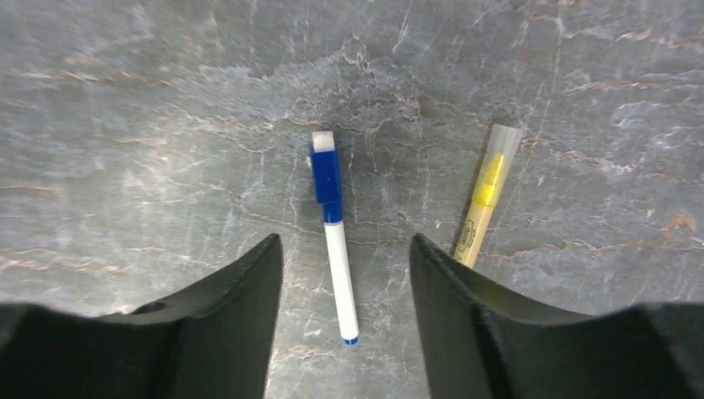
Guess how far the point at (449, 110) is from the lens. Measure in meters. 0.167 m or so.
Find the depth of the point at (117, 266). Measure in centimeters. Around 17.3 cm.
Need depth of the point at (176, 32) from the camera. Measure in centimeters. The depth is 14.4 cm.
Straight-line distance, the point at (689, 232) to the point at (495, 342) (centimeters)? Around 22.4 cm, point to point.
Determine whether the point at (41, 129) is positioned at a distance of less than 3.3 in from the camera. No.
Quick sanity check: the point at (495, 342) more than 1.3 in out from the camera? Yes.
